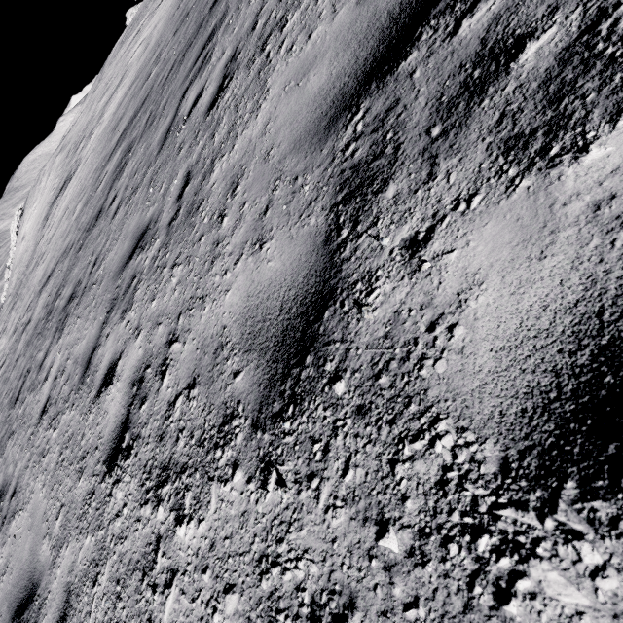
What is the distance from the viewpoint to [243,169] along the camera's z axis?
260 cm

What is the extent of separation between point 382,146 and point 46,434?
20.2 ft

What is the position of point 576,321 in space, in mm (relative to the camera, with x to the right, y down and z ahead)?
(677, 26, 795)

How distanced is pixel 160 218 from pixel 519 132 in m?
4.01

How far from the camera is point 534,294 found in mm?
876

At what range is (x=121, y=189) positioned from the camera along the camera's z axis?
23.6ft

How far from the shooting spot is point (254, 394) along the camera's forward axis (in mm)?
1604

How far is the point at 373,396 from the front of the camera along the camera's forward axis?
1.13m

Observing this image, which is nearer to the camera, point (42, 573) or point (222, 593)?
point (222, 593)

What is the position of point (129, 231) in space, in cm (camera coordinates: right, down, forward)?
(-297, -131, 510)

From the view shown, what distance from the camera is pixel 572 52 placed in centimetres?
101

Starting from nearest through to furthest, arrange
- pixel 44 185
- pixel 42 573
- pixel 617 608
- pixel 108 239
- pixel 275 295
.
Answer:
pixel 617 608, pixel 275 295, pixel 42 573, pixel 108 239, pixel 44 185

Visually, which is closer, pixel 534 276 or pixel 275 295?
pixel 534 276

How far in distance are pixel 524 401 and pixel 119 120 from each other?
1674cm

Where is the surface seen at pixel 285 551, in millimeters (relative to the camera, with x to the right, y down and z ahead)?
(-100, 927, 1203)

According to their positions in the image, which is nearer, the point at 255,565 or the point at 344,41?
the point at 255,565

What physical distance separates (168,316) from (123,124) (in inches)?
500

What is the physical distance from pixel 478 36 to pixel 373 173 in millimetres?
663

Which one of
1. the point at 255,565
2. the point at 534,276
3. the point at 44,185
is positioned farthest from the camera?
the point at 44,185

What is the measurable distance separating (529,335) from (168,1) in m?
29.4

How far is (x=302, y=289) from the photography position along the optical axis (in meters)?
1.58

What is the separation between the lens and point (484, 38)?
4.19 feet

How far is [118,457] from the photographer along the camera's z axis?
2.61 metres
